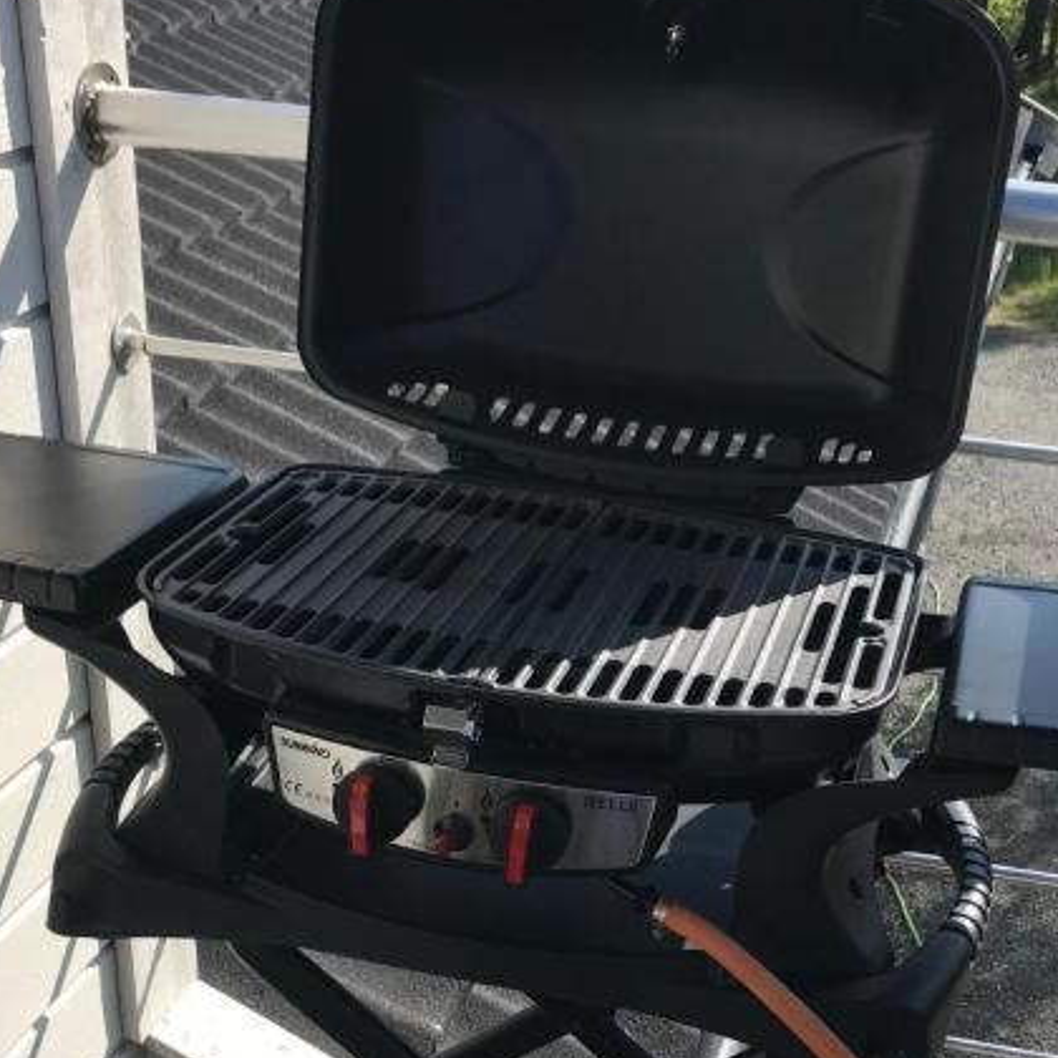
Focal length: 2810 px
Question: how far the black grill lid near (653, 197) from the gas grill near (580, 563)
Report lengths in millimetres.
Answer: Close to 276 mm.

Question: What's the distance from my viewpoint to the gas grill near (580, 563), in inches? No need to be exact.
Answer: 79 in or so.

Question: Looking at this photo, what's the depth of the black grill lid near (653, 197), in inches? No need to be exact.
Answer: It's about 80 in away.

